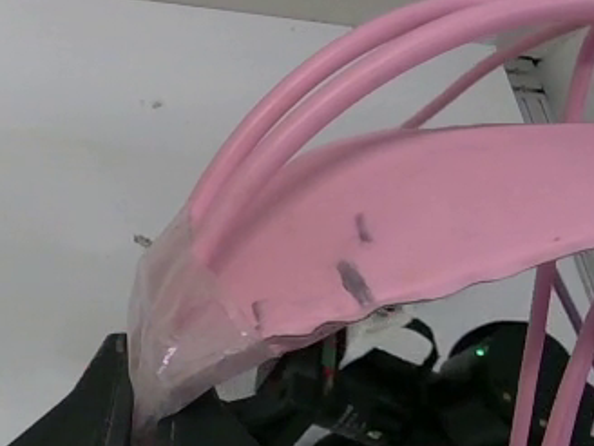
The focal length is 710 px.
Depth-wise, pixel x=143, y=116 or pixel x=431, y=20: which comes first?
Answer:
pixel x=431, y=20
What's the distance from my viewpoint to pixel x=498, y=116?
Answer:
101.2 cm
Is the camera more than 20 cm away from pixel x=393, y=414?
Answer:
yes
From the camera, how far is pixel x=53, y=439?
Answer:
8.5 cm
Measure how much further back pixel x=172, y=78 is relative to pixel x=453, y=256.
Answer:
68.6 cm
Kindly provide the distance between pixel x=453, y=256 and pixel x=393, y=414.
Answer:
32.0 cm
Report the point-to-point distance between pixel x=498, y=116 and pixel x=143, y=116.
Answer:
50.1 cm
